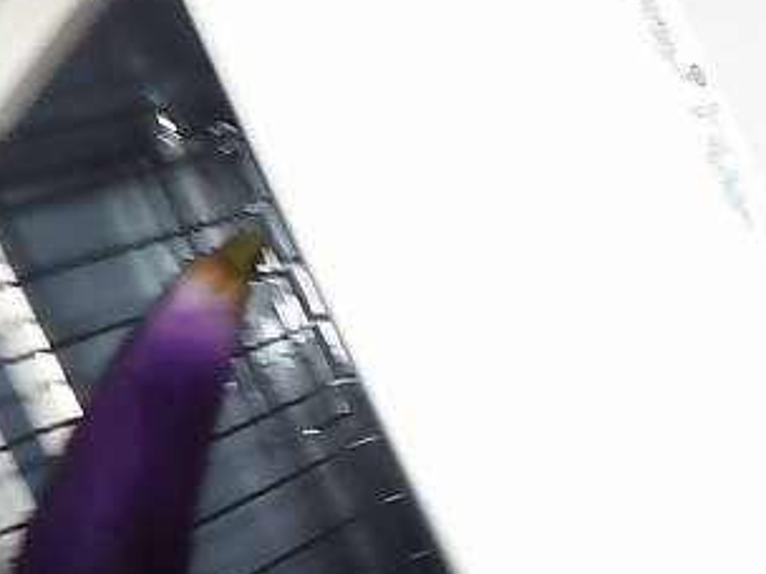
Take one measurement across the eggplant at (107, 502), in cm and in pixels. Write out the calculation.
Physical size ≈ 4.0 cm
Endpoints: (49, 487), (190, 525)
Apparent size = sqrt((190 - 49)^2 + (525 - 487)^2) = 146 px
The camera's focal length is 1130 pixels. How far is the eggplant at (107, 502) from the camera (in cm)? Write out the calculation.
Distance from the camera = focal length * physical size / apparent size = 1130 * 4.0 / 146 = 31.0 cm
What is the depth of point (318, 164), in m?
0.259
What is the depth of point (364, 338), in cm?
25.2
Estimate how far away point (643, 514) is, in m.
0.292
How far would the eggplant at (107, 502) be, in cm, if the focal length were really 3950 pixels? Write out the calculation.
Distance from the camera = focal length * physical size / apparent size = 3950 * 4.0 / 146 = 108.2 cm
